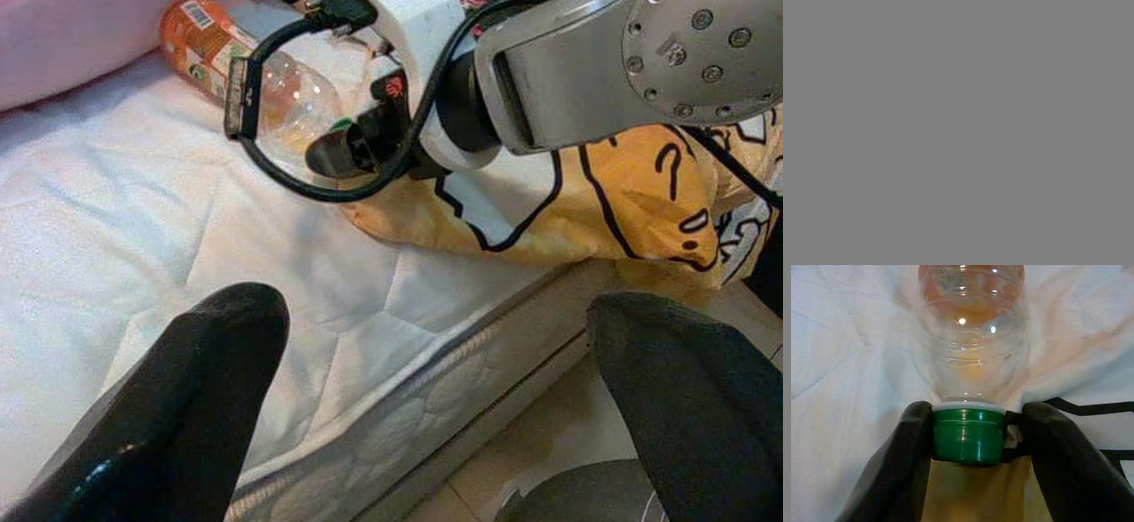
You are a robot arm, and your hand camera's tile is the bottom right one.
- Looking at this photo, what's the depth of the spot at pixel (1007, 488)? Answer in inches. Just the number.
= 3.4
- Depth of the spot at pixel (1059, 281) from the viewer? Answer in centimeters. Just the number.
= 13.6
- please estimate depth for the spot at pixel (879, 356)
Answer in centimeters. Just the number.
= 12.2
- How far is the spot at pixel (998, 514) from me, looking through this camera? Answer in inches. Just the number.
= 3.3
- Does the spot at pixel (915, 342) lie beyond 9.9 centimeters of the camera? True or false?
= True
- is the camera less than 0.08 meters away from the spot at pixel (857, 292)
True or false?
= False
